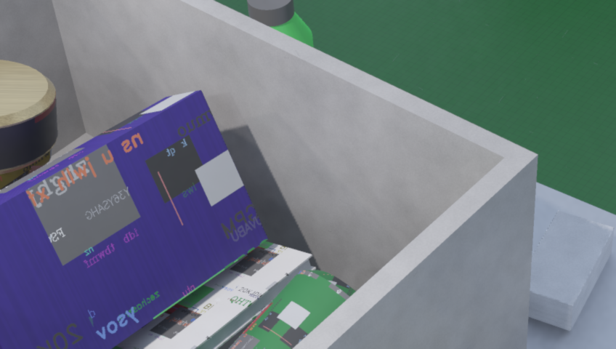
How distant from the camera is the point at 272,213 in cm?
77.5

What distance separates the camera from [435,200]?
65.0 centimetres

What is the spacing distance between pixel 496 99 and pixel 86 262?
1.489 m

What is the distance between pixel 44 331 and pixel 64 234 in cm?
5.0

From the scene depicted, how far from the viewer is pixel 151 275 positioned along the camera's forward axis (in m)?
0.669

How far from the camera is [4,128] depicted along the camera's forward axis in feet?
2.191

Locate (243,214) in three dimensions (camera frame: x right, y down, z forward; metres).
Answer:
(-0.036, 0.023, 0.710)

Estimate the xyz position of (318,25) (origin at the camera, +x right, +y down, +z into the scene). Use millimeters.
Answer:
(19, -267, 2255)

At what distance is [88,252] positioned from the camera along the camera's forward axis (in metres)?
0.646

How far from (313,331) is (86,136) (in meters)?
0.415

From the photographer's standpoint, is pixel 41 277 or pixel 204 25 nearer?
pixel 41 277

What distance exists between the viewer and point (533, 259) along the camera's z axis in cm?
74.4

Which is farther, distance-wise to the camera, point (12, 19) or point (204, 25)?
point (12, 19)

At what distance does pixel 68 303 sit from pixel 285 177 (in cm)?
16.3

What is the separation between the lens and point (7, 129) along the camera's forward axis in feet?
2.195

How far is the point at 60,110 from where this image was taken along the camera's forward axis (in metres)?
0.868

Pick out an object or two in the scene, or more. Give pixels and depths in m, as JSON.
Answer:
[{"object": "block", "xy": [567, 268], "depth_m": 0.736}]

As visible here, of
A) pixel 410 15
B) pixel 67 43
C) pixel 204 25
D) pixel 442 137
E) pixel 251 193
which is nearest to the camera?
pixel 442 137
